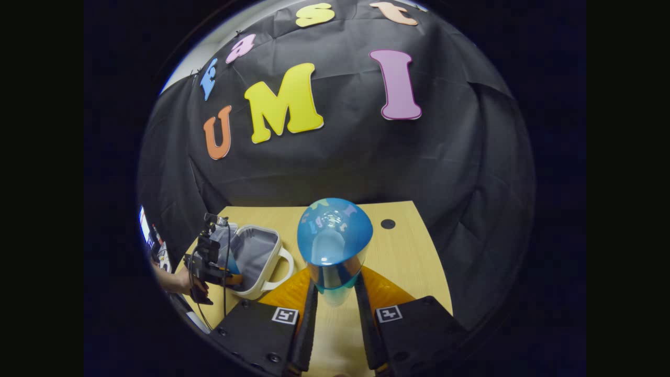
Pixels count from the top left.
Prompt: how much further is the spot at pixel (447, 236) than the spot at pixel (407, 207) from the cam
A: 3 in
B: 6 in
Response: B: 6 in

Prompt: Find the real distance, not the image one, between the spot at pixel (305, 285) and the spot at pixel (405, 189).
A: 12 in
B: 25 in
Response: B: 25 in

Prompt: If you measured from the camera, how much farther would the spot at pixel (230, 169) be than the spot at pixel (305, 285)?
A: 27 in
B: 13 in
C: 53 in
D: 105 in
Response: A: 27 in

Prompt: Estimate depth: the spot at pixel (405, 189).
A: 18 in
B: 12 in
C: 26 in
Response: C: 26 in

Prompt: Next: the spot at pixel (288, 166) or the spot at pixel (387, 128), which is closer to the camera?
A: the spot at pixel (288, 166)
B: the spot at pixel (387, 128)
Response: B: the spot at pixel (387, 128)

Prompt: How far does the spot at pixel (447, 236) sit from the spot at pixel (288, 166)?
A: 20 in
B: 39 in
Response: B: 39 in

